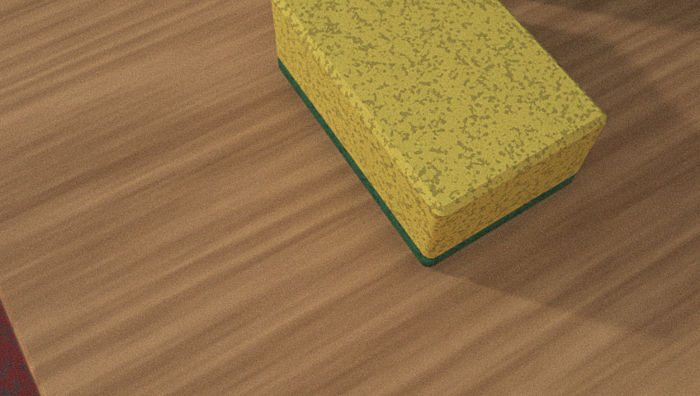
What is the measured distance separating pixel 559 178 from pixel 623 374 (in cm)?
6.0

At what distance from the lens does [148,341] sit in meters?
0.222

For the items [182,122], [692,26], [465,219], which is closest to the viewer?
[465,219]

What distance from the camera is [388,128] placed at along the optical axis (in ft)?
0.694

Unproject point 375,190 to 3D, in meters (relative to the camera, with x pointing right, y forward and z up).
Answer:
(0.008, 0.240, 0.002)

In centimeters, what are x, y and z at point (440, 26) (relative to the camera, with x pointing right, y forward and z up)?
(2.7, 22.8, 5.1)

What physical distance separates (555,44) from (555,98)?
6.5 cm

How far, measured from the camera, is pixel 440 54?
0.223m

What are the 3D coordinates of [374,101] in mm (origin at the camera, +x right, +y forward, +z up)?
(7, 215, 27)

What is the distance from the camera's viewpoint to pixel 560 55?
0.892 ft

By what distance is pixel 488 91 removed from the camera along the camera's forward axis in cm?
21.8

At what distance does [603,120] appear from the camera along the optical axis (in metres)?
0.215

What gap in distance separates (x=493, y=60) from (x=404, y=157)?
4.2 cm

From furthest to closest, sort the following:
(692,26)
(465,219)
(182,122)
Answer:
(692,26) > (182,122) > (465,219)

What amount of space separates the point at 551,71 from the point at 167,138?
124 millimetres

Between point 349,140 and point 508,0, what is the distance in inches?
3.69

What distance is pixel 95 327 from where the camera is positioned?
0.224 meters

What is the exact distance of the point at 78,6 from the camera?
279 mm

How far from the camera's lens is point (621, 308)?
229 millimetres

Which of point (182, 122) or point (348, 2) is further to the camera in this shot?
point (182, 122)

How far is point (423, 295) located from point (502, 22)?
0.085 m

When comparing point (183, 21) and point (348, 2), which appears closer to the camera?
point (348, 2)
